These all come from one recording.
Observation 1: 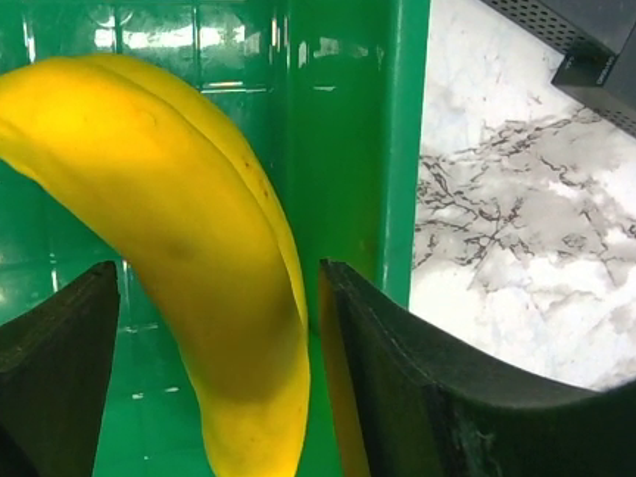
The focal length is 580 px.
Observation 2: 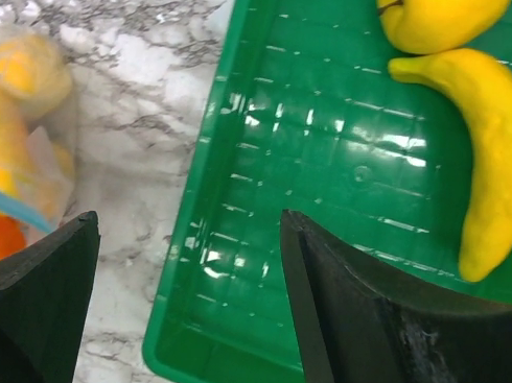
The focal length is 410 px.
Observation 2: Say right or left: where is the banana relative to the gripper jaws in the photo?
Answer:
Right
